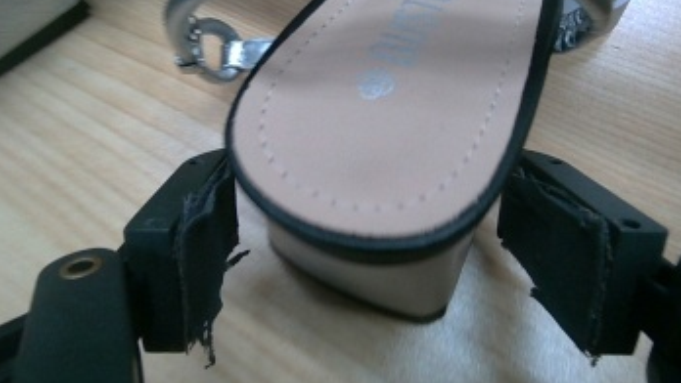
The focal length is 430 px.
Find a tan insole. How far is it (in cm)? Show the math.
Pixel: (380, 100)
Endpoints: (262, 66), (511, 125)
Apparent span = sqrt((511 - 262)^2 + (125 - 66)^2) = 256 px
Real span: about 4.8 cm
Depth = focal length * real span / apparent span = 430 * 4.8 / 256 = 8.1 cm
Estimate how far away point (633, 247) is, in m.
0.06
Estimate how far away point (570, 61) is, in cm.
14.2
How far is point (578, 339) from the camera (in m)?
0.07
